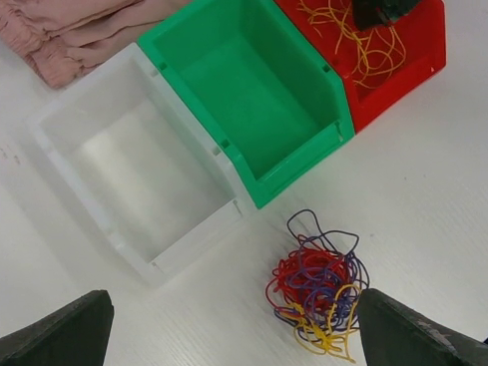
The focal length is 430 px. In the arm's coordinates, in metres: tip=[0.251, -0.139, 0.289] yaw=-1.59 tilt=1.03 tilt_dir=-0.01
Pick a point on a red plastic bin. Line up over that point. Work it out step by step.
Red plastic bin: pixel (418, 27)
Going straight down, the gripper lands at: (241, 302)
Error right in the picture ~ 0.173 m
Error up in the picture ~ 0.260 m
Picture right, in the arm's axes = (cos(yaw), sin(yaw)) = (cos(-1.59), sin(-1.59)) = (-0.019, -1.000)
Picture up, in the arm's axes = (-sin(yaw), cos(yaw)) = (1.000, -0.019)
Move = error right * picture right + error up * picture up = 0.173 * (-0.019, -1.000) + 0.260 * (1.000, -0.019) = (0.257, -0.178) m
New position = tip + move = (0.251, -0.139) + (0.257, -0.178) = (0.508, -0.317) m
Distance to move = sqrt(0.257**2 + (-0.178)**2) = 0.313 m
Lined up before moving (within 0.02 m)? 0.313 >= 0.02, so no
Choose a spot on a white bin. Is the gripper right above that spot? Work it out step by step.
White bin: pixel (146, 169)
Going straight down, the gripper lands at: (241, 302)
Error right in the picture ~ -0.097 m
Error up in the picture ~ 0.135 m
Picture right, in the arm's axes = (cos(yaw), sin(yaw)) = (cos(-1.59), sin(-1.59)) = (-0.019, -1.000)
Picture up, in the arm's axes = (-sin(yaw), cos(yaw)) = (1.000, -0.019)
Move = error right * picture right + error up * picture up = -0.097 * (-0.019, -1.000) + 0.135 * (1.000, -0.019) = (0.137, 0.094) m
New position = tip + move = (0.251, -0.139) + (0.137, 0.094) = (0.388, -0.045) m
Distance to move = sqrt(0.137**2 + 0.094**2) = 0.166 m
Lined up (within 0.02 m)? 0.166 >= 0.02, so no
